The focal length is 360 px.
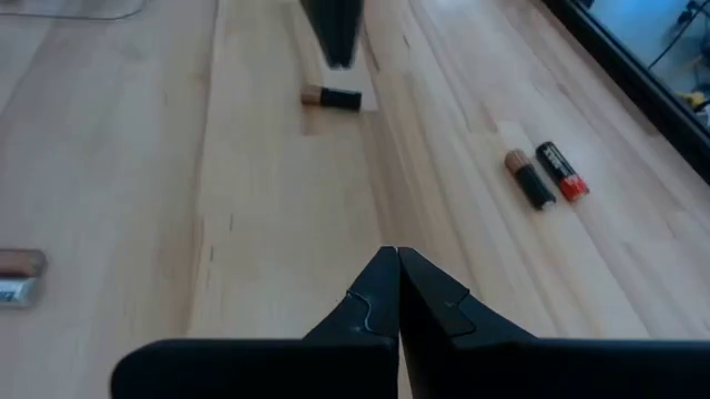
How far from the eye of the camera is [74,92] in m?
0.273

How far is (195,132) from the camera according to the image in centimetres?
26.1

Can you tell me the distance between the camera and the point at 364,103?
11.76 inches

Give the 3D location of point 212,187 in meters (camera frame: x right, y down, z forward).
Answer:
(-0.094, -0.009, 0.234)

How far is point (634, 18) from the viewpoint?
2340mm

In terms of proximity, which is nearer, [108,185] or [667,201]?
[108,185]

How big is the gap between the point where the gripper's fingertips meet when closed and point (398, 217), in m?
0.128

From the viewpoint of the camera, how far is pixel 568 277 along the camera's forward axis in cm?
22.3

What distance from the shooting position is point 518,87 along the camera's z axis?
0.335 meters

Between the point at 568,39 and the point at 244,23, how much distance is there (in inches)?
13.75

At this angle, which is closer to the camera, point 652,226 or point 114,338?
point 114,338

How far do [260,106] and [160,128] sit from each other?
2.89 inches

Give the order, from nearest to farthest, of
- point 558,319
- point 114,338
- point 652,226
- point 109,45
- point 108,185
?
1. point 114,338
2. point 558,319
3. point 108,185
4. point 652,226
5. point 109,45

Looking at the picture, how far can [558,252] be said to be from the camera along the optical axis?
233 mm

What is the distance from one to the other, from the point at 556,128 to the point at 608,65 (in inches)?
5.06

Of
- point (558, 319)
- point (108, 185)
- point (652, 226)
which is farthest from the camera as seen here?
point (652, 226)

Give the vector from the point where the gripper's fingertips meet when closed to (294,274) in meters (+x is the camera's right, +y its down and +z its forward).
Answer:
(-0.046, 0.023, 0.097)

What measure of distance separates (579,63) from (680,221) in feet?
0.637

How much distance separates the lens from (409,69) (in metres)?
0.334

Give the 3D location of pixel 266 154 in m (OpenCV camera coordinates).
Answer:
(-0.064, -0.033, 0.255)

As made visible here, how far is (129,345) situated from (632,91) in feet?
1.464

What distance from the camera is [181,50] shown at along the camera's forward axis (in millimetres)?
315

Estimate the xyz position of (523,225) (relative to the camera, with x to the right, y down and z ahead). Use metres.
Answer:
(0.111, 0.016, 0.243)

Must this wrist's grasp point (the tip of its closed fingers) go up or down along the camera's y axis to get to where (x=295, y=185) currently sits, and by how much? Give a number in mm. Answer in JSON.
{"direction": "up", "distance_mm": 29}

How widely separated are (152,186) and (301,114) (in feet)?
0.386

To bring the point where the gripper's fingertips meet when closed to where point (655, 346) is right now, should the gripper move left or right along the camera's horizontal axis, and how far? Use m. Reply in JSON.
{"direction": "right", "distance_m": 0.018}
